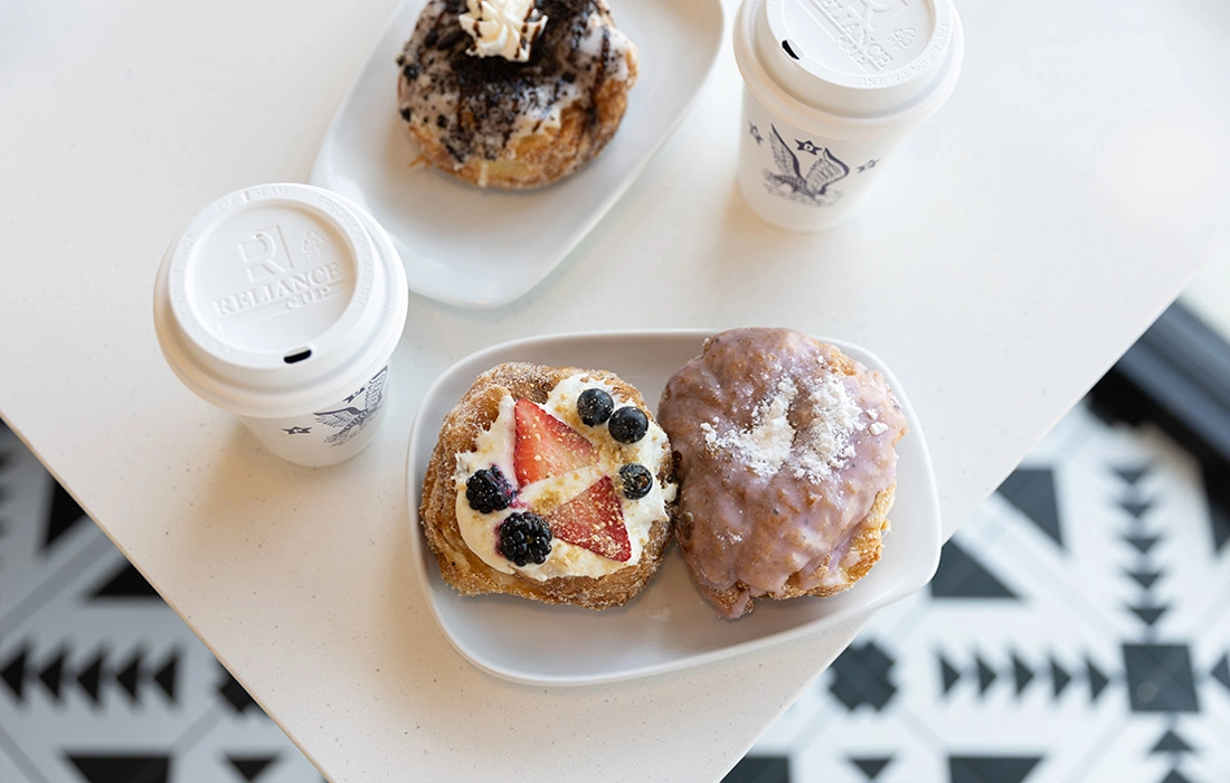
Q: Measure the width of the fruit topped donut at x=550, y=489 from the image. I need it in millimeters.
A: About 93 mm across.
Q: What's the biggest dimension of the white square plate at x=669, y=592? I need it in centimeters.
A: I make the white square plate at x=669, y=592 about 20.8 cm.
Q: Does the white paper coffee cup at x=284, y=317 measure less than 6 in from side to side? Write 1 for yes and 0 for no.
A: 1
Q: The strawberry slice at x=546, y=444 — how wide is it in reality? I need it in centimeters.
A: Roughly 2.8 cm.
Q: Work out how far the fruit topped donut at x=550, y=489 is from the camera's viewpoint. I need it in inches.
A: About 20.5 in from the camera.
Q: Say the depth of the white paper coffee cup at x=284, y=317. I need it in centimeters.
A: Maybe 50.1 cm.
